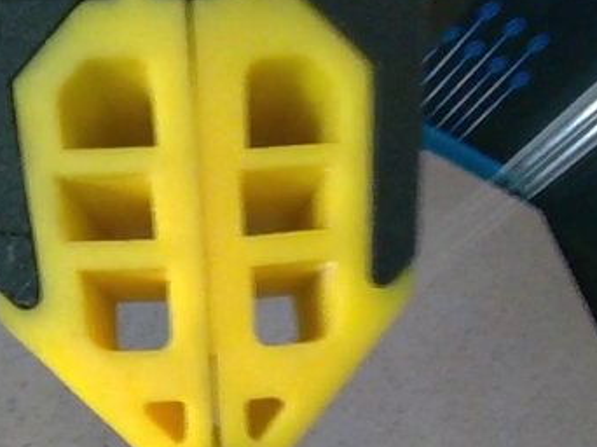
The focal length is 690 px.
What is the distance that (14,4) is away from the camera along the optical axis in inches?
2.84

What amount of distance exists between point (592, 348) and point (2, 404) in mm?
582

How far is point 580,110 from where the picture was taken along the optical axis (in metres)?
0.844

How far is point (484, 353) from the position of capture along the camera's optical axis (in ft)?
1.833

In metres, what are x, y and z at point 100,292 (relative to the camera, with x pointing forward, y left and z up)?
(0.084, 0.025, -0.009)

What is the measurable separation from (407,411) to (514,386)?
14.2 centimetres

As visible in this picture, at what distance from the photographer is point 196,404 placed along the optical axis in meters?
0.081

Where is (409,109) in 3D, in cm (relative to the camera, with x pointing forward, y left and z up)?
(8.1, -1.2, 1.3)

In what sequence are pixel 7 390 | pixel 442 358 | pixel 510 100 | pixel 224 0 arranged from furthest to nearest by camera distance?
1. pixel 510 100
2. pixel 442 358
3. pixel 7 390
4. pixel 224 0

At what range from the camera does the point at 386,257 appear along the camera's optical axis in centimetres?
8.3

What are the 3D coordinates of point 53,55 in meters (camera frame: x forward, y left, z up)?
(0.073, 0.027, 0.018)

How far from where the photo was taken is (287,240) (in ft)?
0.264

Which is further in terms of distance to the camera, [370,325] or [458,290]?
[458,290]

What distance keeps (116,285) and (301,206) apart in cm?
2.6

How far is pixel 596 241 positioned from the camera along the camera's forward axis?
2.614 ft

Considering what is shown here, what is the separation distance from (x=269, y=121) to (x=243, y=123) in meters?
0.012

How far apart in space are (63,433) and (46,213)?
0.802ft

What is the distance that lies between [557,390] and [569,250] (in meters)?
0.266

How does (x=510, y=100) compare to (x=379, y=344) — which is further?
(x=510, y=100)

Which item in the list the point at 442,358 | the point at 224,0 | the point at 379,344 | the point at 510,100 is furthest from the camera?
the point at 510,100

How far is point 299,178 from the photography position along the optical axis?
82 millimetres

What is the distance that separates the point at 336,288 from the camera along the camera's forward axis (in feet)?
0.271
